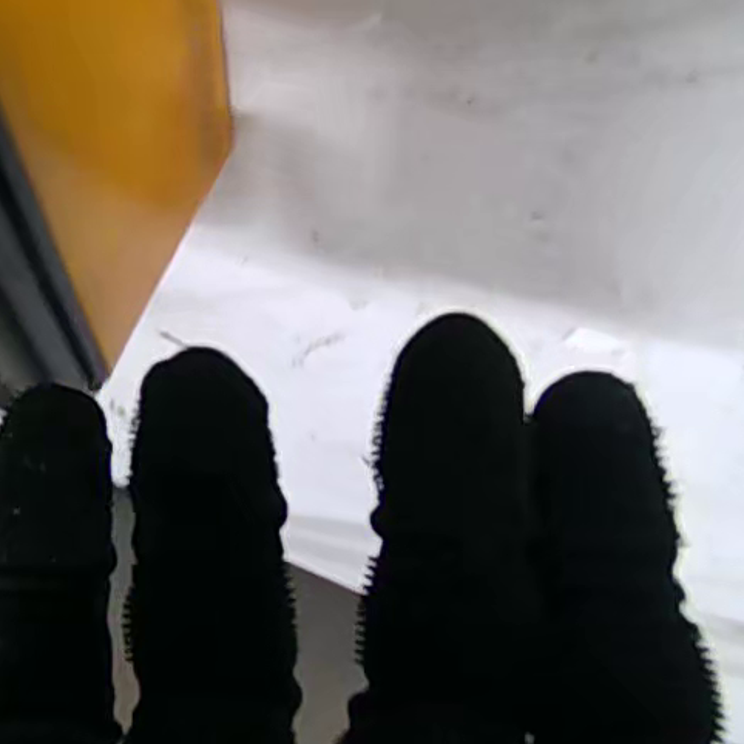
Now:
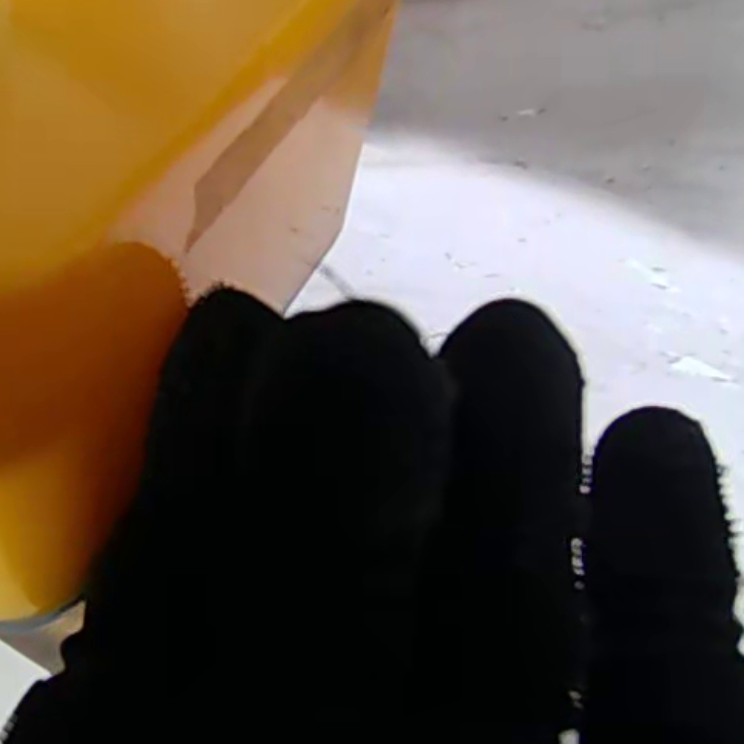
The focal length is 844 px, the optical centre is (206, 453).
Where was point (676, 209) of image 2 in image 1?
[548, 125]
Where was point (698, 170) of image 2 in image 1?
[565, 67]
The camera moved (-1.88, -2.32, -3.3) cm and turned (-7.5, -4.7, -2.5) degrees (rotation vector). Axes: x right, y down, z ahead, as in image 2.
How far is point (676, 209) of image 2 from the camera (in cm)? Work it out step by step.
In image 1: (548, 125)
Lens distortion: small
Without the rotation = (548, 125) rotated by (7.5, 4.7, 2.5) degrees = (675, -8)
Parallax in y = -8 - 209 = -217 px
Pixels from centre = -8 - 453 = -461 px
Depth = (focal length * move down - pixels from centre * move ahead) / parallax = (844 * (-2.32) - (-461) * (-3.3)) / (-217) = (-1958.08 - 1521.3) / (-217) = -3479.38 / (-217) = 16.0 cm
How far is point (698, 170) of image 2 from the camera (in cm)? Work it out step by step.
In image 1: (565, 67)
Lens distortion: small
Without the rotation = (565, 67) rotated by (7.5, 4.7, 2.5) degrees = (702, -76)
Parallax in y = -76 - 170 = -246 px
Pixels from centre = -76 - 453 = -529 px
Depth = (focal length * move down - pixels from centre * move ahead) / parallax = (844 * (-2.32) - (-529) * (-3.3)) / (-246) = (-1958.08 - 1745.7) / (-246) = -3703.78 / (-246) = 15.1 cm
